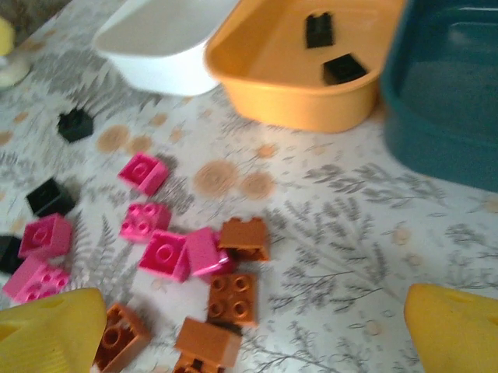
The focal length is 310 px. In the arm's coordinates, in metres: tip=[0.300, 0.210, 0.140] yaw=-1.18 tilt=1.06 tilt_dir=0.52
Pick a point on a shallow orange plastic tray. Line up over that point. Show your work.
Shallow orange plastic tray: at (261, 61)
Going straight down, the gripper lands at: (297, 350)
Offset right in the image ≈ -0.011 m
Offset up in the image ≈ 0.293 m
Image right, in the arm's axes = (cos(yaw), sin(yaw)) = (cos(-1.18), sin(-1.18)) = (0.381, -0.925)
Image up, in the arm's axes = (-sin(yaw), cos(yaw)) = (0.925, 0.381)
Move = offset right × image right + offset up × image up = -0.011 × (0.381, -0.925) + 0.293 × (0.925, 0.381) = (0.267, 0.122) m
Goal = tip + move = (0.300, 0.210) + (0.267, 0.122) = (0.567, 0.332) m
Distance to move = √(0.267² + 0.122²) = 0.294 m
Lined up already (within 0.02 m)? 0.294 ≥ 0.02, so no
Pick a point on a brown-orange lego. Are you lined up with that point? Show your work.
Brown-orange lego: at (244, 238)
Going straight down, the gripper lands at: (297, 350)
Offset right in the image ≈ -0.027 m
Offset up in the image ≈ 0.066 m
Image right, in the arm's axes = (cos(yaw), sin(yaw)) = (cos(-1.18), sin(-1.18)) = (0.381, -0.925)
Image up, in the arm's axes = (-sin(yaw), cos(yaw)) = (0.925, 0.381)
Move = offset right × image right + offset up × image up = -0.027 × (0.381, -0.925) + 0.066 × (0.925, 0.381) = (0.051, 0.050) m
Goal = tip + move = (0.300, 0.210) + (0.051, 0.050) = (0.351, 0.260) m
Distance to move = √(0.051² + 0.050²) = 0.071 m
Lined up (within 0.02 m)? 0.071 ≥ 0.02, so no
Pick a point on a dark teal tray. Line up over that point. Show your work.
Dark teal tray: at (440, 75)
Going straight down, the gripper lands at: (297, 350)
Offset right in the image ≈ 0.157 m
Offset up in the image ≈ 0.221 m
Image right, in the arm's axes = (cos(yaw), sin(yaw)) = (cos(-1.18), sin(-1.18)) = (0.381, -0.925)
Image up, in the arm's axes = (-sin(yaw), cos(yaw)) = (0.925, 0.381)
Move = offset right × image right + offset up × image up = 0.157 × (0.381, -0.925) + 0.221 × (0.925, 0.381) = (0.264, -0.061) m
Goal = tip + move = (0.300, 0.210) + (0.264, -0.061) = (0.564, 0.149) m
Distance to move = √(0.264² + (-0.061)²) = 0.271 m
Lined up already (within 0.02 m)? 0.271 ≥ 0.02, so no
